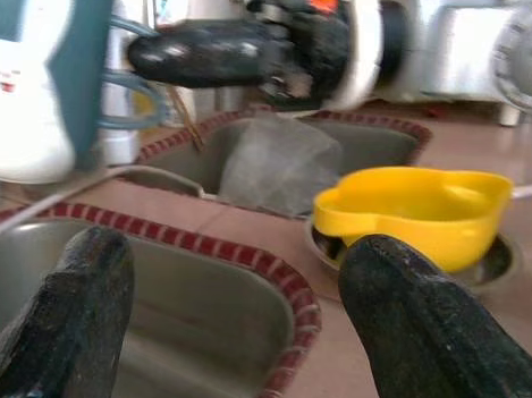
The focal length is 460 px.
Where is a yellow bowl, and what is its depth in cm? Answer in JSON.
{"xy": [445, 212], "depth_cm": 35.3}
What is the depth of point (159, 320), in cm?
45.2
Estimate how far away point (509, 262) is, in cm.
30.4
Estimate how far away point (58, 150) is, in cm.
22.5
